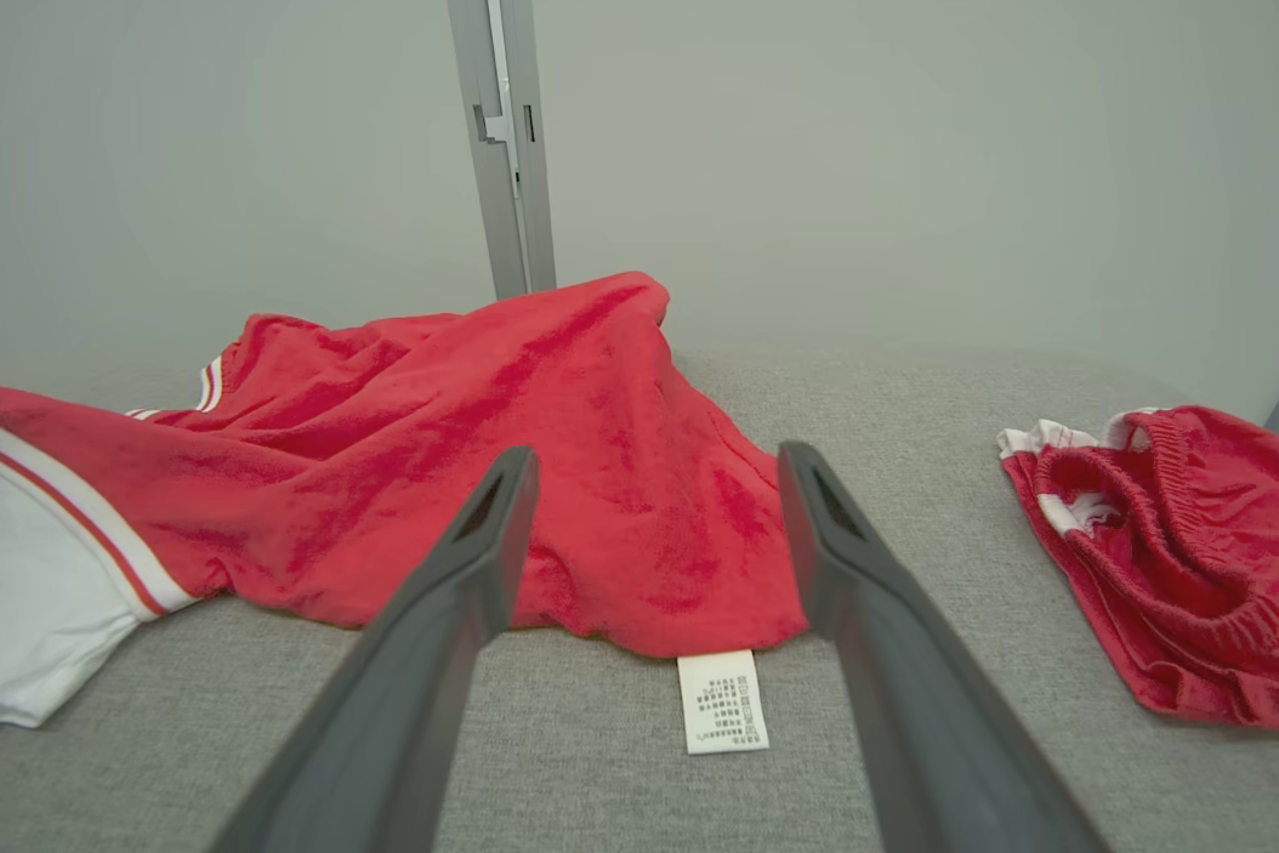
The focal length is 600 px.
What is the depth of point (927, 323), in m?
0.716
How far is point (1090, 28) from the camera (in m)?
0.546
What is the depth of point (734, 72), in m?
0.590
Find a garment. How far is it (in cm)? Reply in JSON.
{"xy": [1231, 547], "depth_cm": 21.5}
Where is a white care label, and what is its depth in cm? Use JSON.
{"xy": [717, 678], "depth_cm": 20.1}
